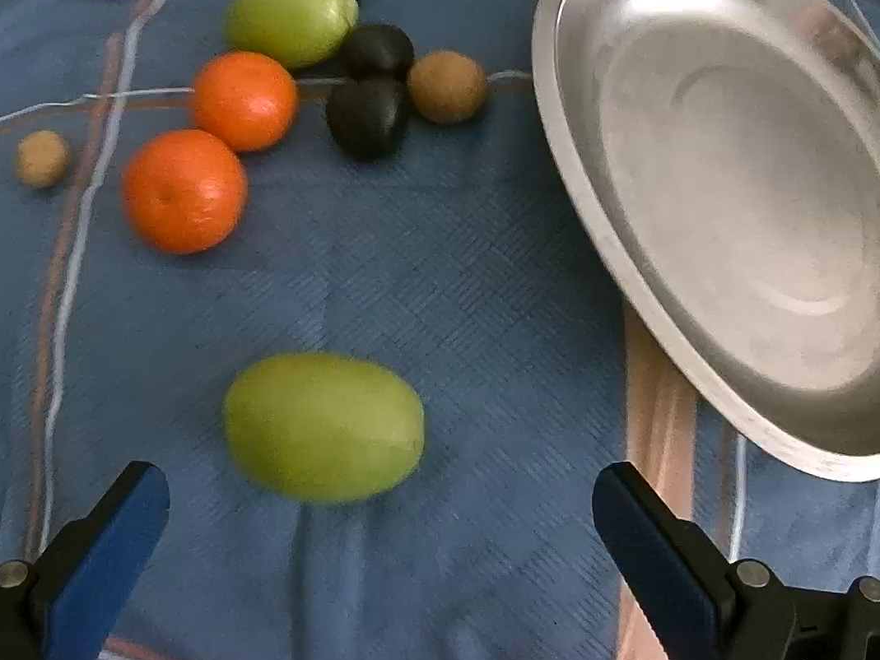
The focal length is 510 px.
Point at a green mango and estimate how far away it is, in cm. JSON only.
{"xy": [324, 427], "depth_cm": 11.5}
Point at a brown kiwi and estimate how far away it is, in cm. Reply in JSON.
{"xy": [446, 84], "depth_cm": 15.0}
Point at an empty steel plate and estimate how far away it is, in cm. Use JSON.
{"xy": [760, 184], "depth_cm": 15.4}
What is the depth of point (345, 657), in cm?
12.7
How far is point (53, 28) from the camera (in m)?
0.202
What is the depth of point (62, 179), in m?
0.177
